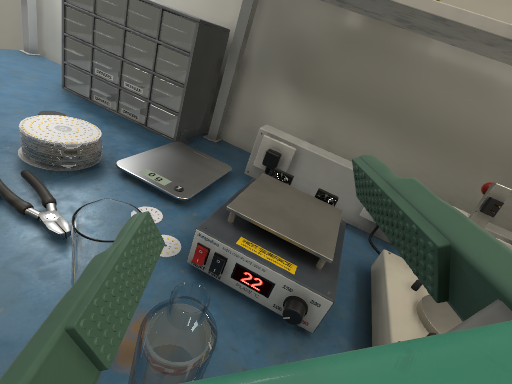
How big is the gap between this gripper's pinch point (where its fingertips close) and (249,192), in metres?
0.305

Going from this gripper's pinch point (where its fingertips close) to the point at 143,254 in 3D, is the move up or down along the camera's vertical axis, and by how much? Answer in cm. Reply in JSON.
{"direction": "down", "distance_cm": 2.3}

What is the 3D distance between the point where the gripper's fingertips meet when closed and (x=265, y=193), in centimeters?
32.0

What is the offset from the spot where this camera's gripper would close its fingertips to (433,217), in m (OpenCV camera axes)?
(0.054, 0.001, -0.064)

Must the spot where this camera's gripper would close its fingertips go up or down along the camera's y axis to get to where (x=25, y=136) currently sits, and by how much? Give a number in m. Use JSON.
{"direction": "up", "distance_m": 0.099}

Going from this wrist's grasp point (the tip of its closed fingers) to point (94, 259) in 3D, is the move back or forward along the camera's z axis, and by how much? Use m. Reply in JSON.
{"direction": "back", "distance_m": 0.031}

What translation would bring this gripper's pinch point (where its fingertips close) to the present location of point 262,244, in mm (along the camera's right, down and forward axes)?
(11, 66, 245)

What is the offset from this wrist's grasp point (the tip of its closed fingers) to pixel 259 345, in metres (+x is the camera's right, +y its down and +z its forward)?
(0.006, 0.179, 0.195)

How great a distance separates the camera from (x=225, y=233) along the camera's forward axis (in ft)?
1.266

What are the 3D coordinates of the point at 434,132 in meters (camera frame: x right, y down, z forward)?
(0.441, -0.147, 0.700)

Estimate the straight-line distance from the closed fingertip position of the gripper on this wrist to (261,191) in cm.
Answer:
32.1

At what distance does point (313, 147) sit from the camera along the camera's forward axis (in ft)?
2.215

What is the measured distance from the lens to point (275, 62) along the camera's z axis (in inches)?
30.33

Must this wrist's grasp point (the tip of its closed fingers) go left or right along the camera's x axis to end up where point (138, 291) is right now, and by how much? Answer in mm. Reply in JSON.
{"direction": "left", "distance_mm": 48}

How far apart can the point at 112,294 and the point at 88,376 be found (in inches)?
0.99

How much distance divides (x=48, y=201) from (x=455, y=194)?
878 mm

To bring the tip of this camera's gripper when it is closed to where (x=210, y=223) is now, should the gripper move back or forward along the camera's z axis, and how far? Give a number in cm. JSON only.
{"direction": "forward", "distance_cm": 24.8}

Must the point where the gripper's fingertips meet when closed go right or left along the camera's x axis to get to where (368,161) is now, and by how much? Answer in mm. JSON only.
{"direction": "right", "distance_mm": 52}

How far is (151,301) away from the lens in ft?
1.131
